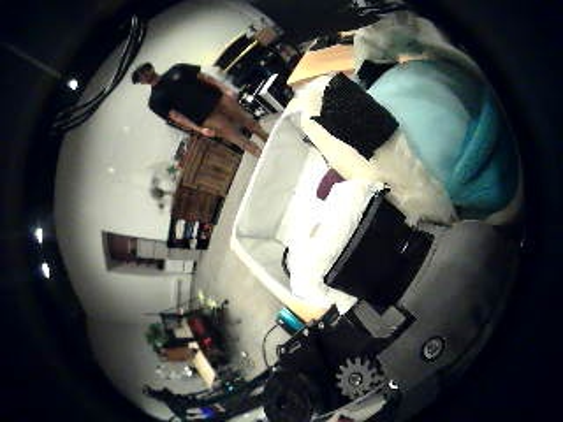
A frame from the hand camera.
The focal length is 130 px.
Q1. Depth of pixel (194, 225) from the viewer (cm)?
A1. Roughly 213.6 cm.

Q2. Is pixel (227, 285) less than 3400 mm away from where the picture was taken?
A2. Yep.

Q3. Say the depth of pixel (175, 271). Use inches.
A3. Close to 89.0 in.

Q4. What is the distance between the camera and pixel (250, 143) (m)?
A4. Close to 1.427 m.

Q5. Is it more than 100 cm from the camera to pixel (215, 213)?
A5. Yep.

